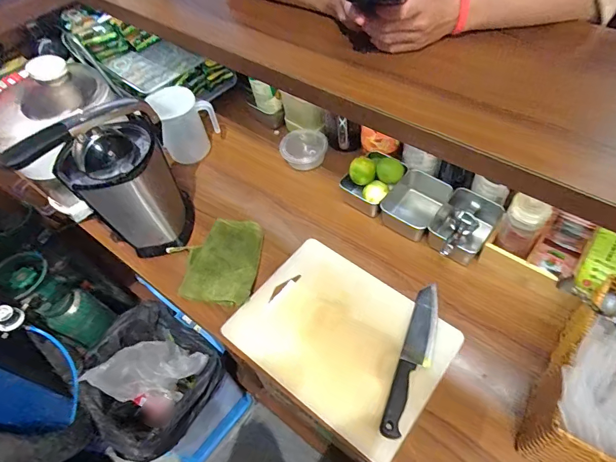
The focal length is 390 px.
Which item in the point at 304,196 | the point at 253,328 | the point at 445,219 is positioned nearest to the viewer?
the point at 253,328

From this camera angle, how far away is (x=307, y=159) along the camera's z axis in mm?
920

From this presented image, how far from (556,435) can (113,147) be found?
77.7cm

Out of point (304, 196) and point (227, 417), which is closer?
point (304, 196)

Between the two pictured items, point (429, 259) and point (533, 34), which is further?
point (429, 259)

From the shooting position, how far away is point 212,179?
955 mm

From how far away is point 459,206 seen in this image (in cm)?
79.4

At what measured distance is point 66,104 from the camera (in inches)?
31.57

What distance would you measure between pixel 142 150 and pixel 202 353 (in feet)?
1.980

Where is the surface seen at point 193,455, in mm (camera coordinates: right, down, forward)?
(-368, 734, 1320)

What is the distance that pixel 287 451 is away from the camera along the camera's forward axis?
1.332 m

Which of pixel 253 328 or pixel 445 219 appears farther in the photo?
pixel 445 219

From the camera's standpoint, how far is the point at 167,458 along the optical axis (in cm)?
128.6

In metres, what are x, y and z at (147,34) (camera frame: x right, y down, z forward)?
(-0.394, -0.489, 1.016)

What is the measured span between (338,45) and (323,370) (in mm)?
530

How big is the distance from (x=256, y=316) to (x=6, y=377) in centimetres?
65.3

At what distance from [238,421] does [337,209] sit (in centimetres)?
93.0

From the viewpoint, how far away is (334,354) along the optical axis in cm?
67.0

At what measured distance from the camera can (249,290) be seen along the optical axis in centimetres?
74.3

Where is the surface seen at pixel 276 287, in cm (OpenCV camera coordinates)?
(-5.8, 10.8, 75.4)

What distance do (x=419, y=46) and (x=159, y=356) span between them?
975 mm

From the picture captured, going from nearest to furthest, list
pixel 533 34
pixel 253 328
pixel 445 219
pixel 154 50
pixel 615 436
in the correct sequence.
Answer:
pixel 615 436 → pixel 533 34 → pixel 253 328 → pixel 445 219 → pixel 154 50

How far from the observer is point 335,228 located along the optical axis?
0.837 meters
